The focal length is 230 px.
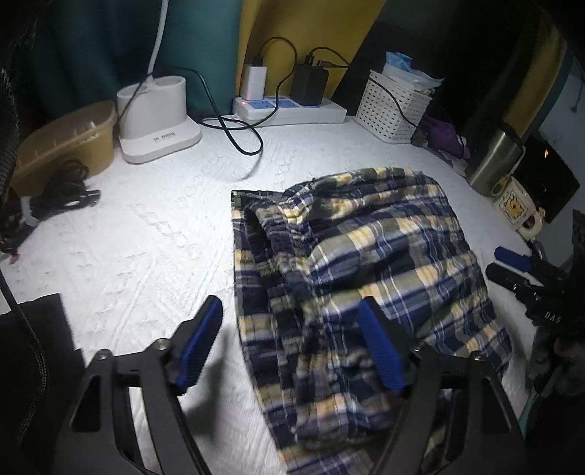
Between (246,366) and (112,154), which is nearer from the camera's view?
(246,366)

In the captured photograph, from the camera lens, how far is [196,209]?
17.9cm

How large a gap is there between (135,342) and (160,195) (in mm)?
131

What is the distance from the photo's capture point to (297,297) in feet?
0.36

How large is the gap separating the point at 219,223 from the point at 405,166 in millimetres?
298

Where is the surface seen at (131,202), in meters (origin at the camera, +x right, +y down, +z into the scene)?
(-0.146, -0.036, 0.166)

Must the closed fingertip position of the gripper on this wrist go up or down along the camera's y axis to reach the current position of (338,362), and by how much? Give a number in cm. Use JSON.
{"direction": "down", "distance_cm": 2.8}

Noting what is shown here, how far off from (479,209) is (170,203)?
0.48m

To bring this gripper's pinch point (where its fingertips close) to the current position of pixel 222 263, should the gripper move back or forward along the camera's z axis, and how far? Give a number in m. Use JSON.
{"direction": "forward", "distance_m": 0.026}

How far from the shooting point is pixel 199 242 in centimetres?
16.1

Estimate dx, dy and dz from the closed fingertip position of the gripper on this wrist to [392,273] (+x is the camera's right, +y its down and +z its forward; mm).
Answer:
(67, -13, 5)

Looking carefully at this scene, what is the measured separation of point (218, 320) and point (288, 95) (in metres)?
0.36

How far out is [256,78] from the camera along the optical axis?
26.3 centimetres

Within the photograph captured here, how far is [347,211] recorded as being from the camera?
0.14 m

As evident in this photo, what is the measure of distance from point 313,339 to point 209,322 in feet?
0.17

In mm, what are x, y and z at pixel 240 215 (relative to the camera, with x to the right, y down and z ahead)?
(-38, -19, 168)

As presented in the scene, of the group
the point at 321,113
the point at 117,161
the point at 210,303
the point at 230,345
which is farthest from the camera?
the point at 321,113

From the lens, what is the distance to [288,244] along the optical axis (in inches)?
4.65

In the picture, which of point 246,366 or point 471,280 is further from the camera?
point 471,280

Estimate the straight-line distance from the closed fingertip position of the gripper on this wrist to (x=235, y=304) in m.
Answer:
0.04

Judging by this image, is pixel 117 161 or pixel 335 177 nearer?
pixel 335 177

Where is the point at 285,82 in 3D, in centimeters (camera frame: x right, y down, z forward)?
(-0.8, -25.7, 29.9)

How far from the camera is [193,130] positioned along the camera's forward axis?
9.32 inches

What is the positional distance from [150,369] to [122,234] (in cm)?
13.8

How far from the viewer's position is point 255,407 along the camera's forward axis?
0.339 ft

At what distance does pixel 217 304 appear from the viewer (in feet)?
0.34

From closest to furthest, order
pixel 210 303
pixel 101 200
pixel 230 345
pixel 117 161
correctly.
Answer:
pixel 210 303 → pixel 230 345 → pixel 101 200 → pixel 117 161
